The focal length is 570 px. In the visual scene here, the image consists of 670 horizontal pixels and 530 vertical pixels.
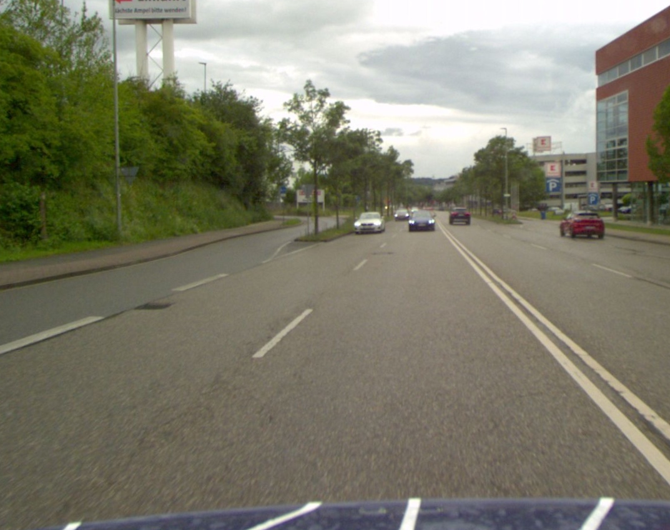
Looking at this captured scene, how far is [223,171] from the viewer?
45511 mm

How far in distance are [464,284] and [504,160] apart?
55.1 m

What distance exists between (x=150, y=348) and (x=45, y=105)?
57.1 feet

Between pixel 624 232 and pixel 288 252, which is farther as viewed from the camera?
pixel 624 232

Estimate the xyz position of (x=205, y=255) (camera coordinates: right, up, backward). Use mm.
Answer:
(-4565, 410, -21920)

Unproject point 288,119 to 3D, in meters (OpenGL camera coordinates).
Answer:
(-2.23, 7.53, -29.47)

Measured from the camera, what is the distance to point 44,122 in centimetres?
2048

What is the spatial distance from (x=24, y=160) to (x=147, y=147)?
9990 millimetres

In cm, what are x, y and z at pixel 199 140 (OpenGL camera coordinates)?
(-900, 869, -4049)

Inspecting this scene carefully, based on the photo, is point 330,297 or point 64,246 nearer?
point 330,297

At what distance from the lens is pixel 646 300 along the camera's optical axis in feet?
30.8

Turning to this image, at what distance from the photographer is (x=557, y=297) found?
9.86 m

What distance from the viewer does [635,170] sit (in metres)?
47.1

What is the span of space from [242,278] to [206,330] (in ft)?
21.8

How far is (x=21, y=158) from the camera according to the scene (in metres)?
21.0

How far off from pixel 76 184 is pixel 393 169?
4415cm

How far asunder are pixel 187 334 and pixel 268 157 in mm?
44455

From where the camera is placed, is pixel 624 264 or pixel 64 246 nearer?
pixel 624 264

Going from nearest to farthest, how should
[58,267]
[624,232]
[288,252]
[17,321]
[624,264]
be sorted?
1. [17,321]
2. [624,264]
3. [58,267]
4. [288,252]
5. [624,232]

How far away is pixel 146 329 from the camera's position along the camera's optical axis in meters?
9.21

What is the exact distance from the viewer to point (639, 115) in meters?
45.9

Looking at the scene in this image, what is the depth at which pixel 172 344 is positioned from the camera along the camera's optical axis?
7.96 meters

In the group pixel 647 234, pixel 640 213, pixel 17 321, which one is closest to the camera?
pixel 17 321
